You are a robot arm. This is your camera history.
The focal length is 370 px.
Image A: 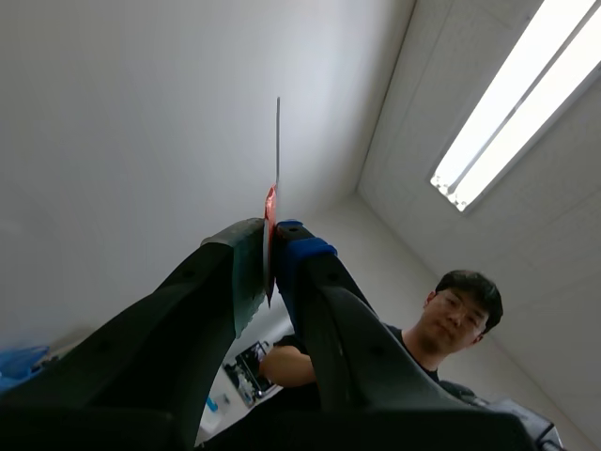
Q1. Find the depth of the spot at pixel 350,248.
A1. 2.69 m.

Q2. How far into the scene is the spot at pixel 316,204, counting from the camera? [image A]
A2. 2.55 m.

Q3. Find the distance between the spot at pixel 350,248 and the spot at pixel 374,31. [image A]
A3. 1.54 m.

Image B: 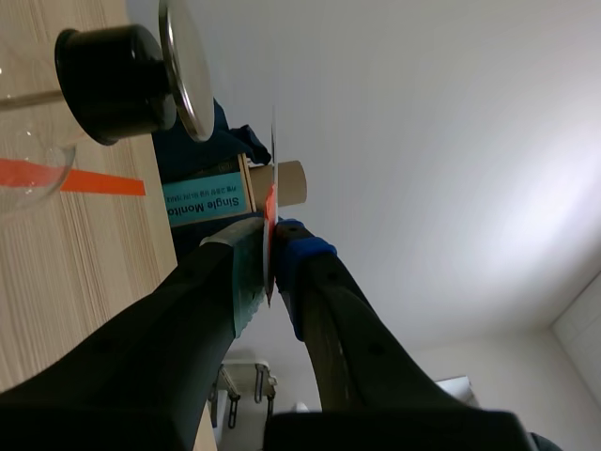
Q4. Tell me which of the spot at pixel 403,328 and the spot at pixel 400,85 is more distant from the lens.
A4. The spot at pixel 403,328.

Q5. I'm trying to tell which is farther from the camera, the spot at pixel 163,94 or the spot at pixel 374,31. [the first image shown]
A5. The spot at pixel 374,31.

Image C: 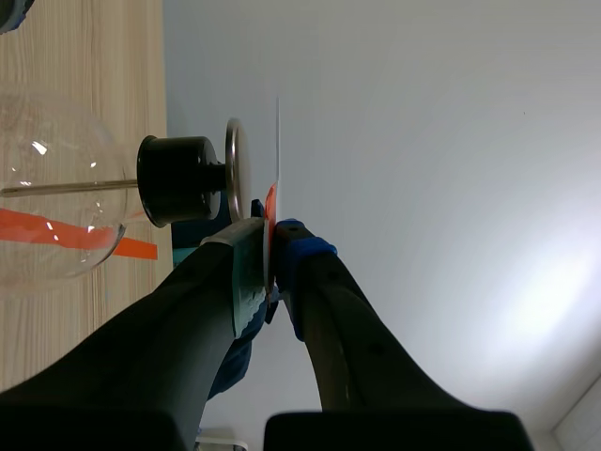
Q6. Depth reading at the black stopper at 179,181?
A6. 0.14 m.

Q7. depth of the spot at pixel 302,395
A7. 1.77 m.

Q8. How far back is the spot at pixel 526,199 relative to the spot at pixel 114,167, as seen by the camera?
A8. 0.77 m.

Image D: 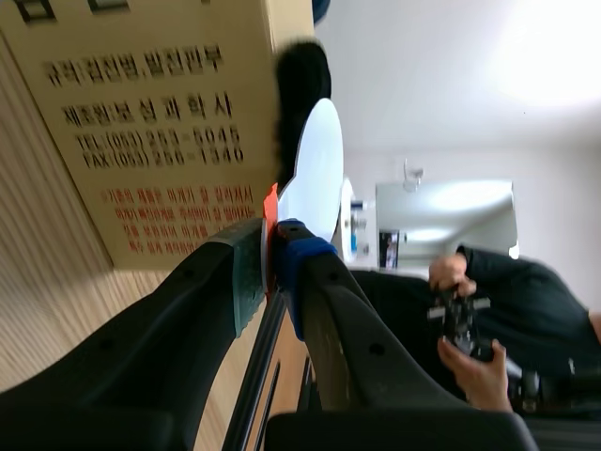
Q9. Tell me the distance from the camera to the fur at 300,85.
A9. 0.13 m.

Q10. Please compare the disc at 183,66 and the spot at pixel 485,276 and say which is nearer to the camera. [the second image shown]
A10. The disc at 183,66.

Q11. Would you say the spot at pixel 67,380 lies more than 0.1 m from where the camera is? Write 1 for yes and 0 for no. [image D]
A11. 0

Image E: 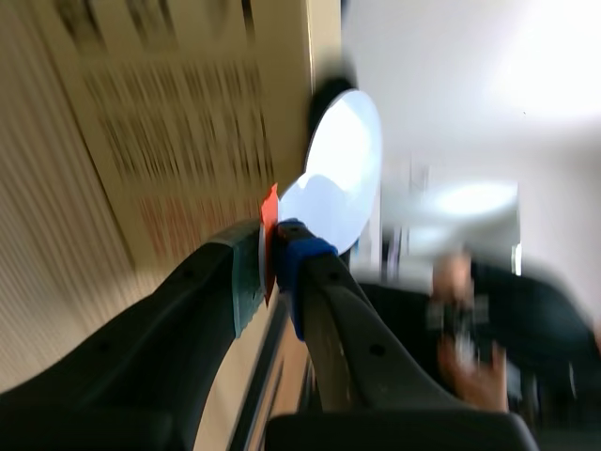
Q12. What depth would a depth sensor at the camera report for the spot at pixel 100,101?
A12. 0.14 m.

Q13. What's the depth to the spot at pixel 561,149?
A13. 2.16 m.

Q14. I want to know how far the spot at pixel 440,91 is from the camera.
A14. 1.74 m.

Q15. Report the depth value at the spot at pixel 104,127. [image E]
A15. 0.15 m.

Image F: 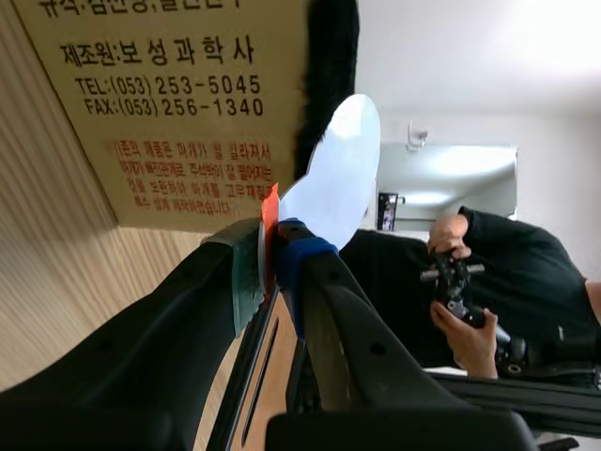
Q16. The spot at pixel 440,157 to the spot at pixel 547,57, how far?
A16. 0.96 m.

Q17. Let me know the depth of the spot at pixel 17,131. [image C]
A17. 0.24 m.

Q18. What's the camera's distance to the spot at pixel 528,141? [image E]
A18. 2.11 m.

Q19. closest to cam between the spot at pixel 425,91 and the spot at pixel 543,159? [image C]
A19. The spot at pixel 425,91.

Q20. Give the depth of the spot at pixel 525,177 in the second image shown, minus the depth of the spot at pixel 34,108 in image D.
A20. 1.16 m.

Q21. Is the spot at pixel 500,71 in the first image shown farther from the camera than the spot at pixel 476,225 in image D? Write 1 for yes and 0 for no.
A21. 0

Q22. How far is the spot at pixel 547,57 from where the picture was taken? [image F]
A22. 1.67 m.

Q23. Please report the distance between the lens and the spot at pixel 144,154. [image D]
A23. 0.15 m.

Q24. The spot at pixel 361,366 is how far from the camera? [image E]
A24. 0.06 m.

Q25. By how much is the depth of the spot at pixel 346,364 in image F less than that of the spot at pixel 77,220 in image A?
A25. 1.24 m.

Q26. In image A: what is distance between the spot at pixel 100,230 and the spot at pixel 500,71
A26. 1.67 m.

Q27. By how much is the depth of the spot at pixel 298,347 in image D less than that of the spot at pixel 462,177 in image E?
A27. 1.78 m.

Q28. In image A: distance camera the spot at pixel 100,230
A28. 1.42 m.

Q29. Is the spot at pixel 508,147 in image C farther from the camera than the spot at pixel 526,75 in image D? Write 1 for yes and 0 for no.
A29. 0

